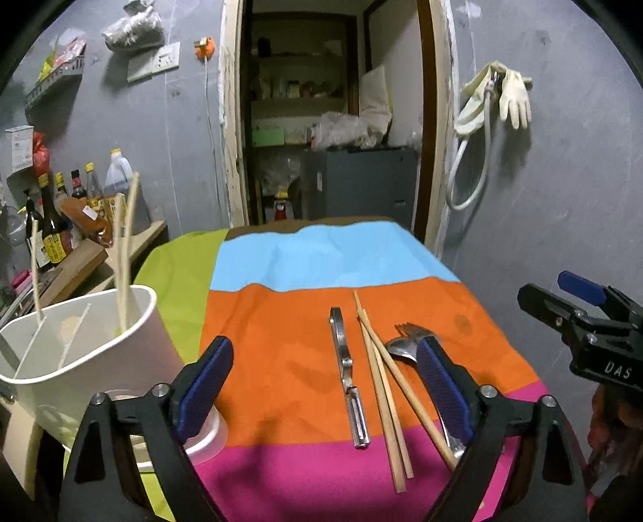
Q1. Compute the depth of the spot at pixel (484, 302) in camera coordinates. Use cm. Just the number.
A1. 78.7

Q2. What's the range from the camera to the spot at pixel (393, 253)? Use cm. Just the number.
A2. 37.7

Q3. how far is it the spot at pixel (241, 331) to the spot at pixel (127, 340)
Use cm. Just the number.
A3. 17.0

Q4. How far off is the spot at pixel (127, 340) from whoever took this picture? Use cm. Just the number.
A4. 7.9

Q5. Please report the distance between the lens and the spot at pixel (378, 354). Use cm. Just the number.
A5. 22.0

